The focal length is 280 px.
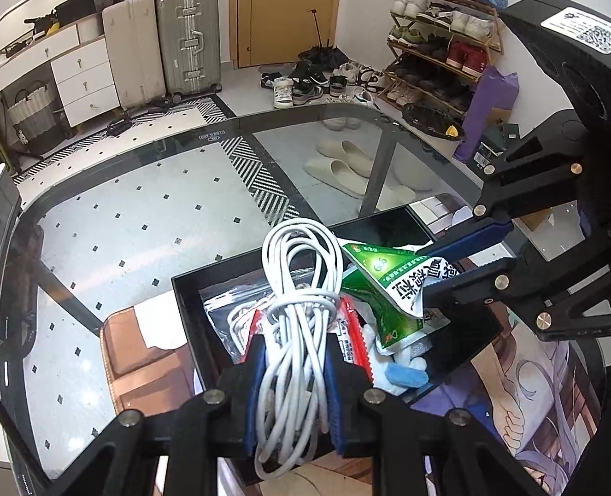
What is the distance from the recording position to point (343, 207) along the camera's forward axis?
808 millimetres

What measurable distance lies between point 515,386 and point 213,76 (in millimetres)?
1893

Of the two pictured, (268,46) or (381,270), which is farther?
(268,46)

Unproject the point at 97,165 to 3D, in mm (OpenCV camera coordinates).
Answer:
(-323, -137, 344)

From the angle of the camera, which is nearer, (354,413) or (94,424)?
(354,413)

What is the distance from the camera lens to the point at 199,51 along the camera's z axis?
4.164 feet

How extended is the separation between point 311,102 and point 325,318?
1548 millimetres

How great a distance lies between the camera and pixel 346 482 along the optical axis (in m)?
0.143

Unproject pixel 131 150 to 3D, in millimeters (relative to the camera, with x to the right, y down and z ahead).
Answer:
(-271, -159, 367)

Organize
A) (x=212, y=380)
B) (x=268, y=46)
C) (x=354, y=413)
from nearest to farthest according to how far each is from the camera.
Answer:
(x=354, y=413)
(x=212, y=380)
(x=268, y=46)

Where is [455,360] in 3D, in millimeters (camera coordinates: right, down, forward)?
(108, 78, 170)

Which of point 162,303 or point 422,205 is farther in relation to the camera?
point 422,205

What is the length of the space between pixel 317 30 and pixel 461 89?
1304mm

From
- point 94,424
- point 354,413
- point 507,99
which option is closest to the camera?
point 354,413

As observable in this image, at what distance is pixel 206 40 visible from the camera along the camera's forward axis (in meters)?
1.235

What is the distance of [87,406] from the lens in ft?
1.528

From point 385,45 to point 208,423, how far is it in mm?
2310

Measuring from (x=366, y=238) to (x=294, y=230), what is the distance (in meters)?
0.077

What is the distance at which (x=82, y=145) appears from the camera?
1.165 m

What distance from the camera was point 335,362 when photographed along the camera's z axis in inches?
3.76

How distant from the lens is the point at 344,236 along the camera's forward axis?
0.649 ft

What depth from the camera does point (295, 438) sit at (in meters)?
0.077

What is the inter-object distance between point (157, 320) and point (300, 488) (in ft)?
0.565
